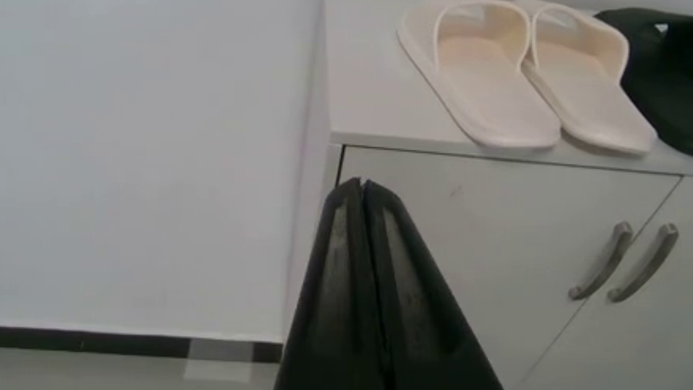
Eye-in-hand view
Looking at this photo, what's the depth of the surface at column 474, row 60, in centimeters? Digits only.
44.5
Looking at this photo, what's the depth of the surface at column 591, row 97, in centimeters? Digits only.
42.8
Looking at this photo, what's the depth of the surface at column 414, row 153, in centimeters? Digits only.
38.3
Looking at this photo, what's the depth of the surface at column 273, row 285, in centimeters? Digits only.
95.8
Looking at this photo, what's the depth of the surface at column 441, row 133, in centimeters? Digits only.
38.3
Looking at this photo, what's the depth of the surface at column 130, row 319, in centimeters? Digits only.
100.2
